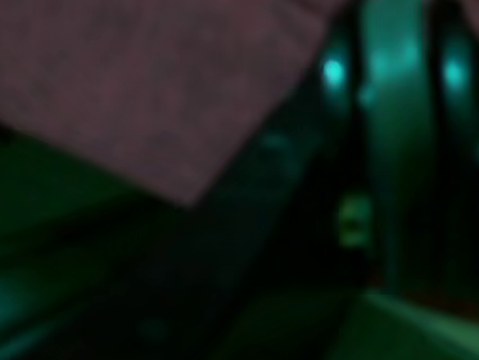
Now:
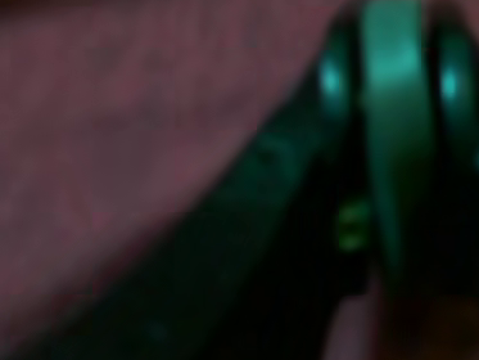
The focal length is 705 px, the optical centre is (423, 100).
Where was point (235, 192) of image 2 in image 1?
on the gripper
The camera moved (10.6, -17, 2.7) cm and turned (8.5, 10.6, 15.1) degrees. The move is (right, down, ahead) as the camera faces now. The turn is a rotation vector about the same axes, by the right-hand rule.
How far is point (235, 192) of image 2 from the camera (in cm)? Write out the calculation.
Match in image 1: it moves with the camera, so can't triangulate
Depth: about 7.6 cm
